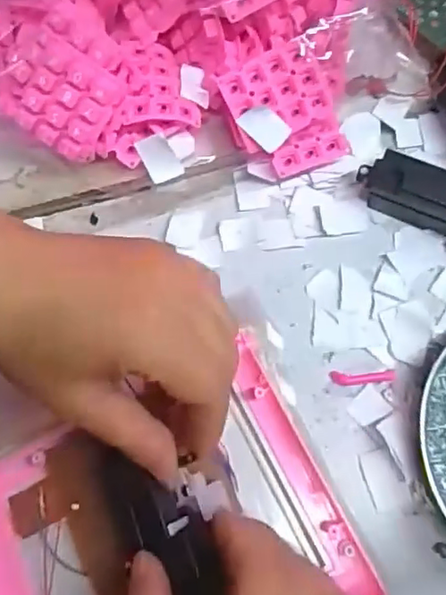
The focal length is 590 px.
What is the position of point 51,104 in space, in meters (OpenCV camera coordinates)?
(-0.098, -0.111, 0.317)

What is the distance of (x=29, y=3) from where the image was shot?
323mm

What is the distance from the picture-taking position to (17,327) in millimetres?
232

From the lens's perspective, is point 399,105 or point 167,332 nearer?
point 167,332

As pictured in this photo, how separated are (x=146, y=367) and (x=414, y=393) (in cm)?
18.5

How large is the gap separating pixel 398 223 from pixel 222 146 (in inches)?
4.94

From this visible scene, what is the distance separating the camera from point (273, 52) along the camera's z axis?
329 millimetres

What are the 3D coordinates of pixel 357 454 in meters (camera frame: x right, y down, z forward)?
(0.072, 0.080, 0.345)

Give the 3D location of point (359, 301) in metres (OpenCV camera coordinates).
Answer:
(0.082, -0.001, 0.364)

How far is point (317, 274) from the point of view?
0.368 metres

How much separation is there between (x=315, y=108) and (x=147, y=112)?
0.101 m

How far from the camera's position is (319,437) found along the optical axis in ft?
1.145

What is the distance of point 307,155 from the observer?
36.1 centimetres

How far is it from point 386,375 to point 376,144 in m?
0.149

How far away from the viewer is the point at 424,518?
1.103 ft

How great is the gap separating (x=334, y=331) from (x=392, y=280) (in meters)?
0.048

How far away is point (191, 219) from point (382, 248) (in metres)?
0.122

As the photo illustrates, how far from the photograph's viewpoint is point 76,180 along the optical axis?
36.9cm

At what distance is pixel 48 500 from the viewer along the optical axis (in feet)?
1.005
